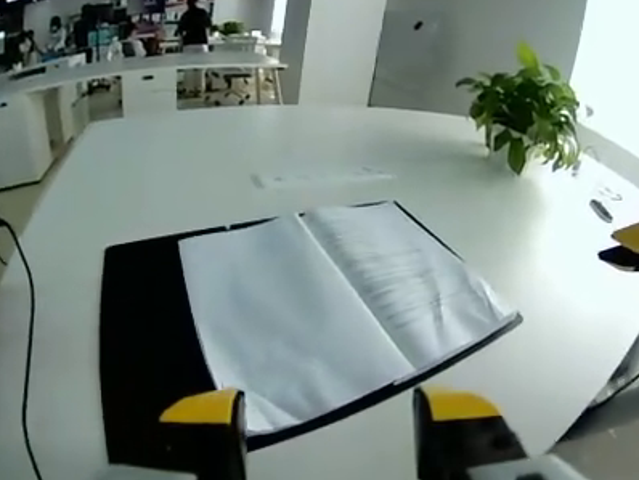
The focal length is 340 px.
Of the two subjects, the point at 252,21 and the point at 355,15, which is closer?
the point at 355,15

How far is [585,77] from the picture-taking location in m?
1.645

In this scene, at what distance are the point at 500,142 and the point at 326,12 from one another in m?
2.340

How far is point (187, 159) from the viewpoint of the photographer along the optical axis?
0.677m

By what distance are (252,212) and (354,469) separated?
0.401 metres

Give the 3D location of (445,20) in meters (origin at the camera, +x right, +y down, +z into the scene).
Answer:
(1.204, -2.128, 2.608)

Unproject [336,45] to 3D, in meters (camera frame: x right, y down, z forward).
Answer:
(0.139, -1.713, 2.639)

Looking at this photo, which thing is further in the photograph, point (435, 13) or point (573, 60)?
point (435, 13)

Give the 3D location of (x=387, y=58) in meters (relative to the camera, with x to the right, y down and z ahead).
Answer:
(0.761, -2.053, 3.391)

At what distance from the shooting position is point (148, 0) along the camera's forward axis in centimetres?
346.0

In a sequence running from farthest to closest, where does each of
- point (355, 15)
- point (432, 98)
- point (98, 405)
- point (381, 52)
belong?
point (381, 52) → point (432, 98) → point (355, 15) → point (98, 405)

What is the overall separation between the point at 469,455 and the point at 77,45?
248.03 inches

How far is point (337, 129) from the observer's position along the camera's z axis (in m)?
0.952

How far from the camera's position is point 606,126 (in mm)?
1604

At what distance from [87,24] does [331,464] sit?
20.484ft

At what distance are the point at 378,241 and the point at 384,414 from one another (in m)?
0.263

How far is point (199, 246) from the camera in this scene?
0.443 meters

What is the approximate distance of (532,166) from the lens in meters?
0.988

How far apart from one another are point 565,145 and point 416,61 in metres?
2.814

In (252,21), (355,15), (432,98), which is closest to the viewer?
(355,15)

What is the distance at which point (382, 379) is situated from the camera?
0.300 meters

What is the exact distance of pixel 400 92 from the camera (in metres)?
3.376

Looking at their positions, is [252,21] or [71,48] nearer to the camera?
[71,48]
